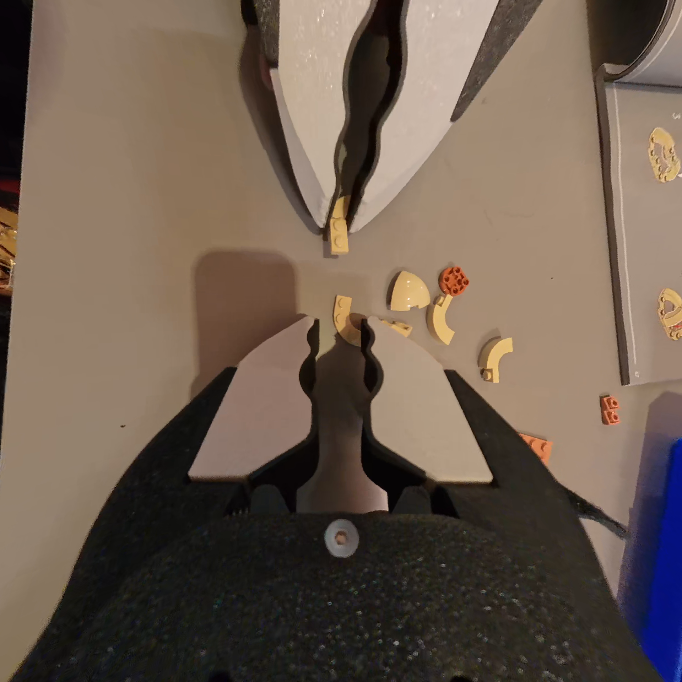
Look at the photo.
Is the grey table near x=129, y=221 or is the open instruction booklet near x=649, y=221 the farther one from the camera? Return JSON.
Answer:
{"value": "open instruction booklet"}
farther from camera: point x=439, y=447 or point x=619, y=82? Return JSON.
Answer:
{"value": "point x=619, y=82"}
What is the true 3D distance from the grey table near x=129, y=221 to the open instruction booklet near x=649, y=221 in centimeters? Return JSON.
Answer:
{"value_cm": 29.8}
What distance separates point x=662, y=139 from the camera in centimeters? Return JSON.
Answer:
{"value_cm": 18.2}
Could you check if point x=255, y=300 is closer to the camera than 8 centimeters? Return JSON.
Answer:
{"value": false}
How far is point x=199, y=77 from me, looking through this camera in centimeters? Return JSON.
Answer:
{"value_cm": 14.1}
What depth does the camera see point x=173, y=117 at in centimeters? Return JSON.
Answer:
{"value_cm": 13.8}
